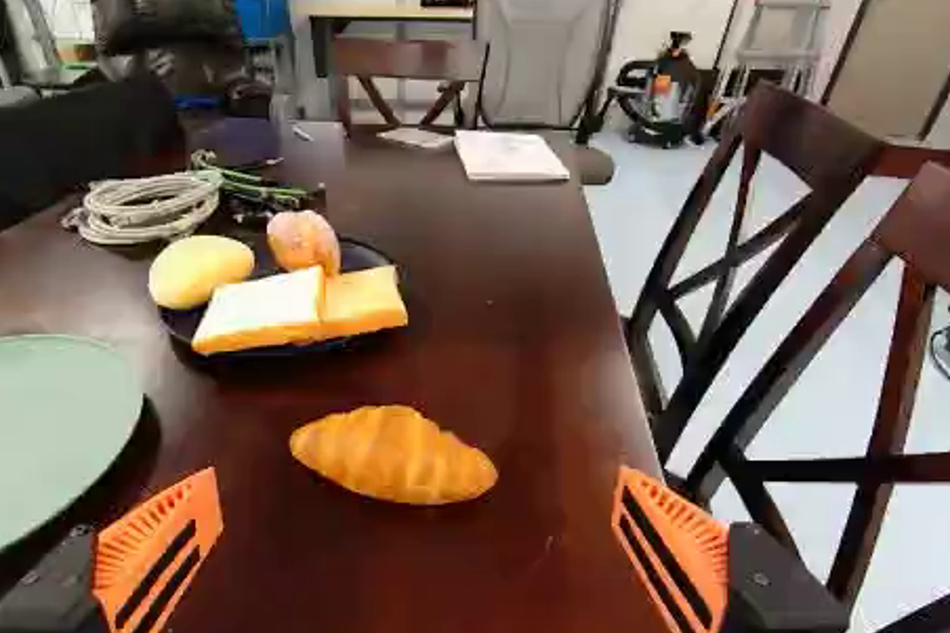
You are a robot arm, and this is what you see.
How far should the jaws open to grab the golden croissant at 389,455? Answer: About 0.062 m.
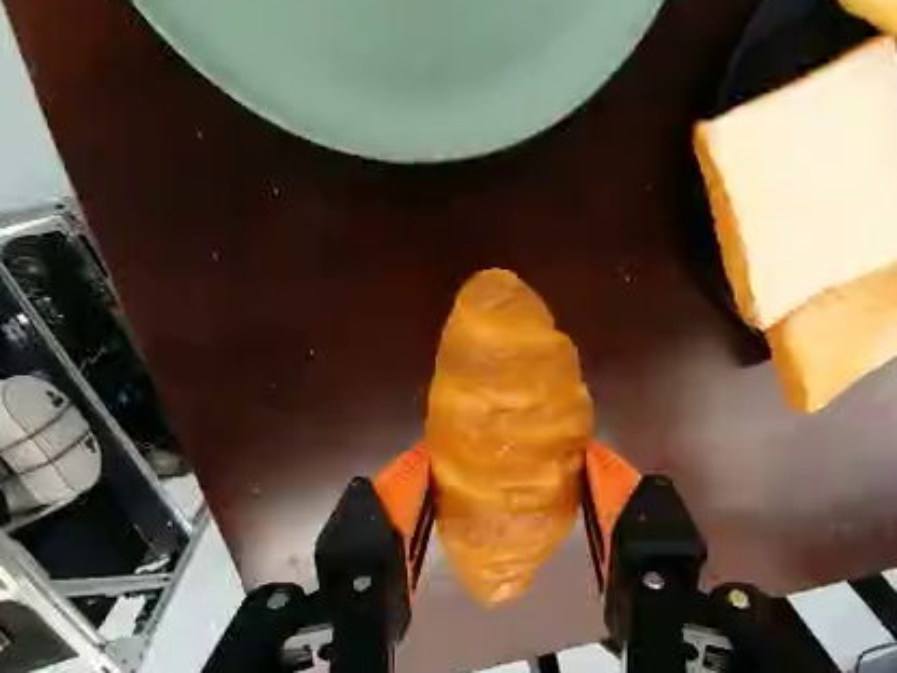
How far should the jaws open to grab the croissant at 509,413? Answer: About 0.052 m.
